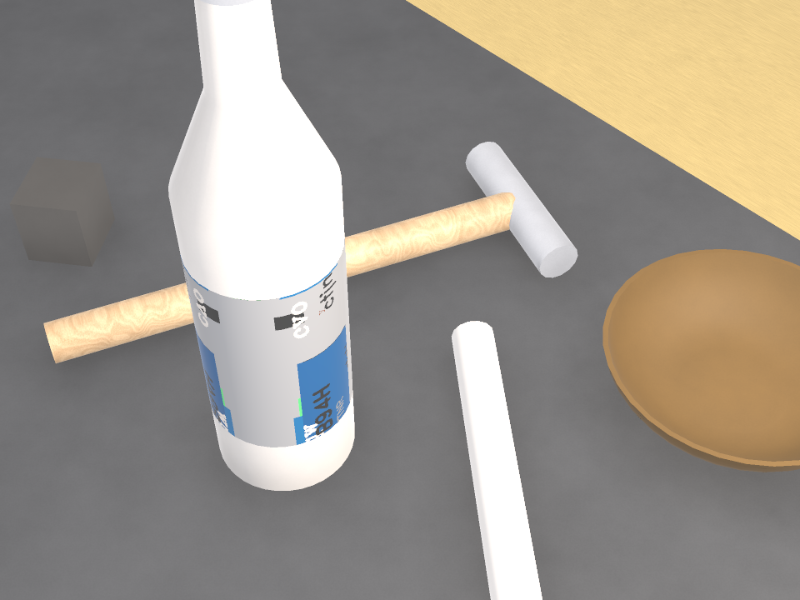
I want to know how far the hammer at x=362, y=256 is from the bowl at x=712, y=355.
0.219m

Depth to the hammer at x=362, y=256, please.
0.701m

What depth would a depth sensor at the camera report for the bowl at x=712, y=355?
0.667m

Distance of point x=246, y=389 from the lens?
0.546m

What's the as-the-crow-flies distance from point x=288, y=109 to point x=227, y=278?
0.080m

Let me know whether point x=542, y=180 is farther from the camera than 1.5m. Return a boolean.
false

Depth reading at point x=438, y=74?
0.865m

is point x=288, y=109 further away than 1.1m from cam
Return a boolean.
false

